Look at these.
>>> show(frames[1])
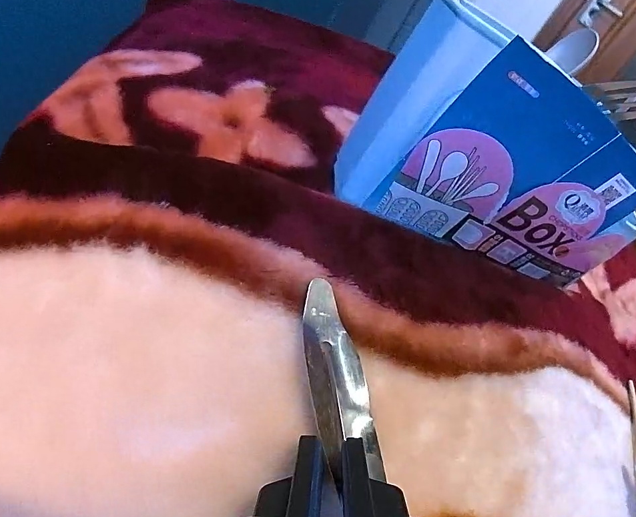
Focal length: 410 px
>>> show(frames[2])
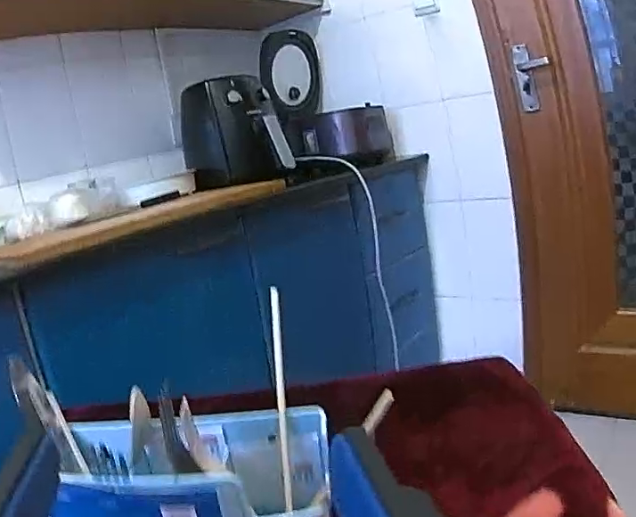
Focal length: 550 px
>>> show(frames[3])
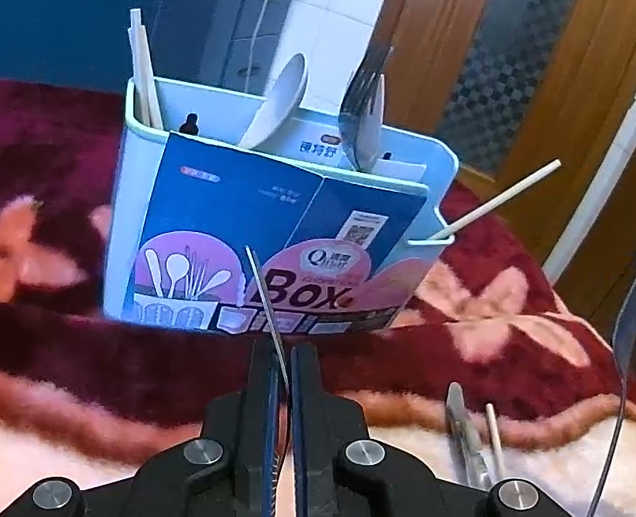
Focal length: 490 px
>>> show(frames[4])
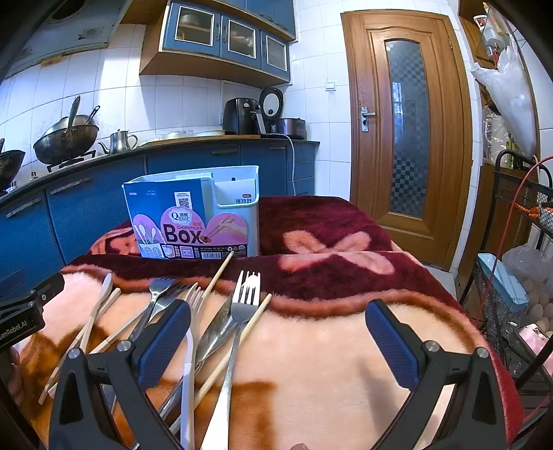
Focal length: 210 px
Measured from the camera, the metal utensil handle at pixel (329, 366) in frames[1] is 13 cm away.
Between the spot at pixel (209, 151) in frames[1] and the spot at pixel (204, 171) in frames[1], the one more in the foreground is the spot at pixel (204, 171) in frames[1].
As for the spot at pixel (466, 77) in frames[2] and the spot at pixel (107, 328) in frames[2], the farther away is the spot at pixel (466, 77) in frames[2].
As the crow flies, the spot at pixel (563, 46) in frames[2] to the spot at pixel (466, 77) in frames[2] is 31 cm.
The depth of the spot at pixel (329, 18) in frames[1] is 80 cm.
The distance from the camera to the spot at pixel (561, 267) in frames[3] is 152 cm.
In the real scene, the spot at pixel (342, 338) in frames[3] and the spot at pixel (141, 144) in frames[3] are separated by 17 cm, point to point.
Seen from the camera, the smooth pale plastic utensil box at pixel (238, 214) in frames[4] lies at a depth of 25 cm.
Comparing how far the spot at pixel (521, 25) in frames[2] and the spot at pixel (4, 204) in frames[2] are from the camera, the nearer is the spot at pixel (4, 204) in frames[2].
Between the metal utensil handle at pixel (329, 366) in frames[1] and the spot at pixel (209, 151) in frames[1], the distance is 14 cm.
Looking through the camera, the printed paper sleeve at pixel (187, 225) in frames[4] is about 24 cm away.
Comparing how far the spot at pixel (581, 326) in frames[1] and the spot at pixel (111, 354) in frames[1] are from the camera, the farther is the spot at pixel (581, 326) in frames[1].
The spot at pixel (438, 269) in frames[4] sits 119 cm from the camera.
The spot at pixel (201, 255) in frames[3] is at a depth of 22 cm.
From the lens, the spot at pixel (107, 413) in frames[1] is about 10 cm away.
